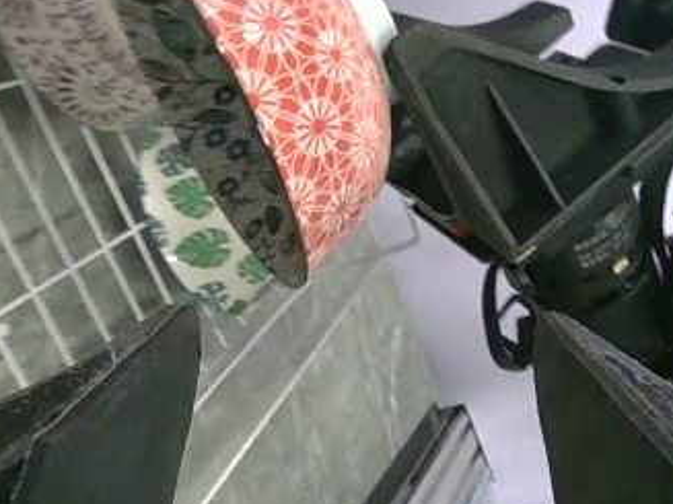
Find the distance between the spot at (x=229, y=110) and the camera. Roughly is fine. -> 11 in
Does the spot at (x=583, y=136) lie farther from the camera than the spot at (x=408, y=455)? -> no
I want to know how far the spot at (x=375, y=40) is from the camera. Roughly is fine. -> 8 in
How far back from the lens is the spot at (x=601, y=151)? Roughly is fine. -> 10 in
